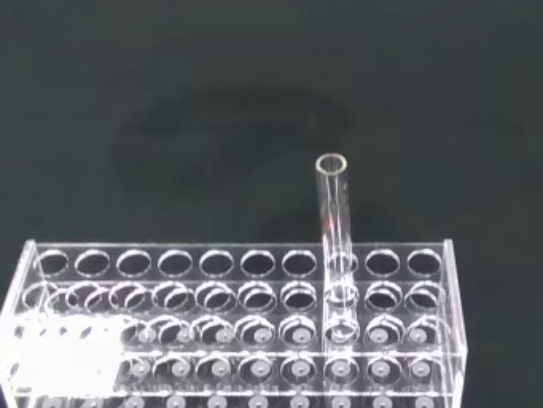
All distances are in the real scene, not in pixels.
Calculate the distance from the spot at pixel column 414, row 303 to the spot at pixel column 362, row 402. No need to be exact. Reply in plain English.
Answer: The estimated distance from the spot at pixel column 362, row 402 to the spot at pixel column 414, row 303 is 6 cm.
What's the depth of the spot at pixel column 80, row 134 in this frame? No need to be exact. Reply in plain English.
Answer: The range from the camera to the spot at pixel column 80, row 134 is 76 cm.
Could you check which is nearer to the camera, the spot at pixel column 180, row 182 or the spot at pixel column 424, row 286? Reply in plain English.
Answer: Between the spot at pixel column 180, row 182 and the spot at pixel column 424, row 286, the one more in the foreground is the spot at pixel column 424, row 286.
Tell me if the spot at pixel column 15, row 235 is farther away than the spot at pixel column 414, row 303.
Answer: Yes
How far does the spot at pixel column 368, row 161 lie from the point of view of this shot? No need to be exact. Reply in plain English.
Answer: Relative to the camera, the spot at pixel column 368, row 161 sits at a depth of 72 cm.
What's the length of the vector from the spot at pixel column 15, row 235 to the spot at pixel column 180, row 182? No need to be exact. Reply in plain English.
Answer: The distance separating the spot at pixel column 15, row 235 and the spot at pixel column 180, row 182 is roughly 12 cm.
Next, the distance between the spot at pixel column 424, row 286 and the spot at pixel column 368, row 161. No need to be exact. Reply in plain English.
Answer: The actual distance between the spot at pixel column 424, row 286 and the spot at pixel column 368, row 161 is close to 19 cm.
Report the depth value at the spot at pixel column 362, row 402. No need to be exact. Reply in plain English.
Answer: From the lens, the spot at pixel column 362, row 402 is about 55 cm away.
